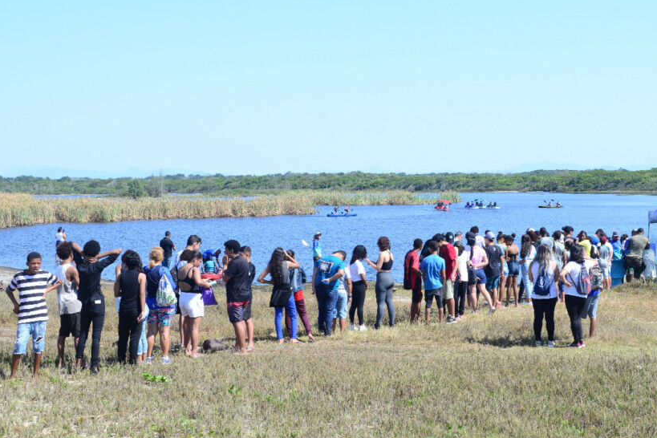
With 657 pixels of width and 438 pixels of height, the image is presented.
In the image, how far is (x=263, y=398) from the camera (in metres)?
8.17

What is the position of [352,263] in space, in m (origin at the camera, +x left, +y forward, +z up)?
(-0.43, 12.99, -0.79)

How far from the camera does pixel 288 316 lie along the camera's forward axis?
1240 centimetres

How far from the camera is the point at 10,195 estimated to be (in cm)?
7245

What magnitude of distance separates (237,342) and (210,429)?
160 inches

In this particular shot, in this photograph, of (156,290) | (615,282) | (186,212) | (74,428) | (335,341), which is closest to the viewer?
(74,428)

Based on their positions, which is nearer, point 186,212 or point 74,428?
point 74,428

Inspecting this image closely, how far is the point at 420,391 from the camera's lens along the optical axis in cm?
822

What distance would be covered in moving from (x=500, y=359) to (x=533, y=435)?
3.12 m

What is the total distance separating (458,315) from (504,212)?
64.4 metres

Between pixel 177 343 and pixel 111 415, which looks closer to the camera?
pixel 111 415

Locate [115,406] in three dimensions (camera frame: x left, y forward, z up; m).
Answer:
(2.24, 7.95, -1.98)

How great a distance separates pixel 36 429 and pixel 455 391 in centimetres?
431

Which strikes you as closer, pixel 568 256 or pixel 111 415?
pixel 111 415

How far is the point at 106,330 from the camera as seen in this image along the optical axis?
1422 cm

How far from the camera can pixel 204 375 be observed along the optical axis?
9.24 m

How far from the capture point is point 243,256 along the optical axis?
11260 millimetres

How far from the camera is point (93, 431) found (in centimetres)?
720

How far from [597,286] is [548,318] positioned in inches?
35.7

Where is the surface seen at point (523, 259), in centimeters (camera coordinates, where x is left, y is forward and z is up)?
(-417, 1541, -87)

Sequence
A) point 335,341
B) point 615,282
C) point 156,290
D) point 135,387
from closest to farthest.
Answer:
point 135,387 → point 156,290 → point 335,341 → point 615,282

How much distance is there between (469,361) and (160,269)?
14.4 feet

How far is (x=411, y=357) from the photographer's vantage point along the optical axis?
414 inches
